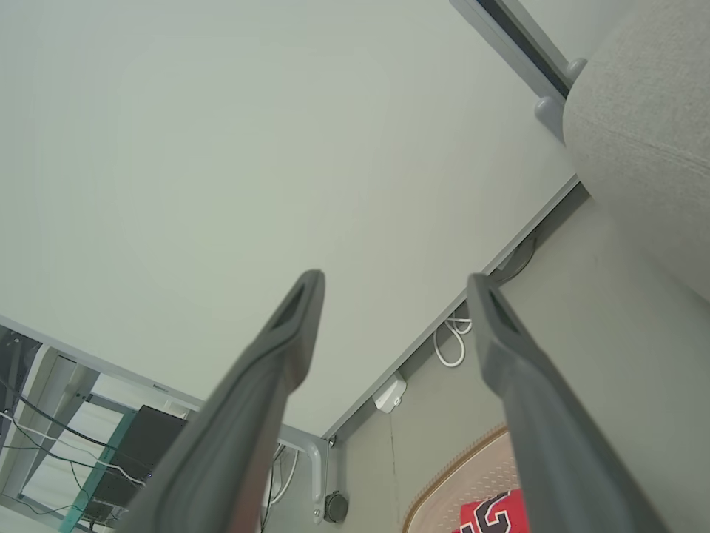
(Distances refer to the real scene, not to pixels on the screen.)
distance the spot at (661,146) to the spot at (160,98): 65.0 cm
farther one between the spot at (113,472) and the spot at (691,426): the spot at (113,472)
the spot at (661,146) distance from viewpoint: 22.4 cm
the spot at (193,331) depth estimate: 79.7 cm
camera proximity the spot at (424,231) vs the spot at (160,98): the spot at (160,98)
